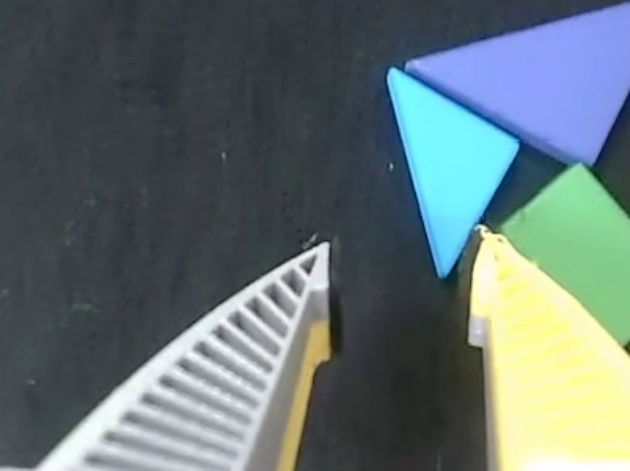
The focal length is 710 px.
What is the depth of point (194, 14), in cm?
17.0
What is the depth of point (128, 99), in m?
0.165
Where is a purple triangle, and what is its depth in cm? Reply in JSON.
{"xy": [552, 82], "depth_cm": 16.2}
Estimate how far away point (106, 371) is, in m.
0.153
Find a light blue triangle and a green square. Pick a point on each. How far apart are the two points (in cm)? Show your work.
Light blue triangle: pixel (448, 157), depth: about 16.0 cm
Green square: pixel (594, 253), depth: about 15.3 cm
Gap in the image plane: about 3.7 cm
Depth gap = 16.0 - 15.3 = 0.7 cm
Total distance = sqrt(gap in the image plane^2 + depth gap^2) = sqrt(3.7^2 + 0.7^2) = 3.8 cm
